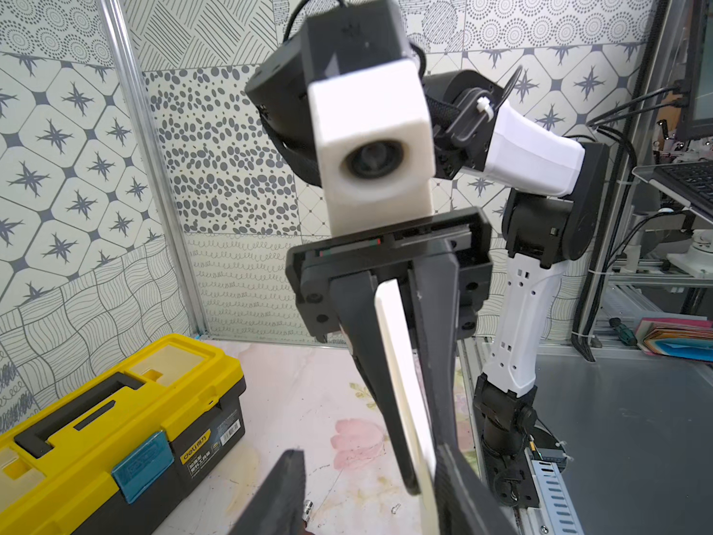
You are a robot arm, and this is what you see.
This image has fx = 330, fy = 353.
[request] Align with the paper at (402, 360): left or right? Answer in a sentence.
[reply] The paper at (402, 360) is positioned to the gripper's right.
